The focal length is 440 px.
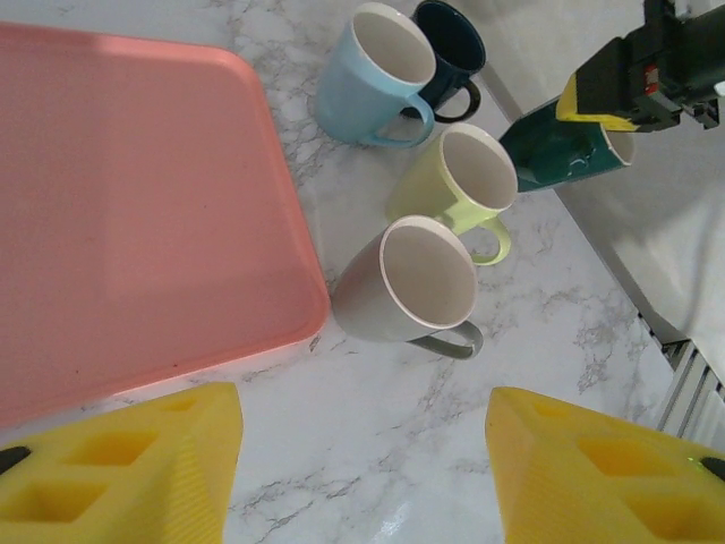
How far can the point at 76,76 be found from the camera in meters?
0.33

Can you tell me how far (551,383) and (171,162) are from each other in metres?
0.42

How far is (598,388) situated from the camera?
1.635 feet

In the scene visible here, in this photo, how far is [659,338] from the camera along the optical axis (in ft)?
2.08

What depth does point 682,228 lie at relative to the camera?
0.58 m

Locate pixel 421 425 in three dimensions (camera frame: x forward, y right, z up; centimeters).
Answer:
(37.2, 5.1, -13.1)

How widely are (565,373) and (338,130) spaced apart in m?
0.35

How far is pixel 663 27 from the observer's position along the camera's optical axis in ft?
0.96

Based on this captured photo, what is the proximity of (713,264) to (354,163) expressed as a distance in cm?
49.4

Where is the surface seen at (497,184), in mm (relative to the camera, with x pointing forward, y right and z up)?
(387, 120, 75)

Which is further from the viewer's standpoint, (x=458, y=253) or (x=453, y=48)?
(x=453, y=48)

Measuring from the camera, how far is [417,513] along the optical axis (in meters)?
0.34

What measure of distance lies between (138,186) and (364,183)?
0.660 feet

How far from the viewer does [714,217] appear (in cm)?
54.8

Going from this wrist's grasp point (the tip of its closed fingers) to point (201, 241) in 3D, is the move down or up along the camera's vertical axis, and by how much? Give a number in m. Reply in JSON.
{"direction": "up", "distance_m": 0.051}

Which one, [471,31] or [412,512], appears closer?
[412,512]

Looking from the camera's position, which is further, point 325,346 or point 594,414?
point 325,346

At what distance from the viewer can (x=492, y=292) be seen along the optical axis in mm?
467

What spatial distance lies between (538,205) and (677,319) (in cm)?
28.5

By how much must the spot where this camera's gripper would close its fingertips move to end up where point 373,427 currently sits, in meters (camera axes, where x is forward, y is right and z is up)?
(0.255, 0.009, -0.095)

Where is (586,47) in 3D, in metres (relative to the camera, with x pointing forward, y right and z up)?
(0.561, 0.288, 0.285)

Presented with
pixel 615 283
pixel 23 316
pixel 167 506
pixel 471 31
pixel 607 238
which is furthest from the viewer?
pixel 607 238

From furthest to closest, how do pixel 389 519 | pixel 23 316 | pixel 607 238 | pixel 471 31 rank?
1. pixel 607 238
2. pixel 471 31
3. pixel 389 519
4. pixel 23 316

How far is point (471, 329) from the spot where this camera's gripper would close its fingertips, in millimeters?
235

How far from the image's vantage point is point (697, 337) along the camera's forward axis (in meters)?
0.63

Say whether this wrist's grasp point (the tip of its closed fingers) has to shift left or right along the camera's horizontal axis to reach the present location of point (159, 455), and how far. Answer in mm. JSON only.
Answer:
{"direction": "left", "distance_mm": 30}

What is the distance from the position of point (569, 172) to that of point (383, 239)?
0.689 ft
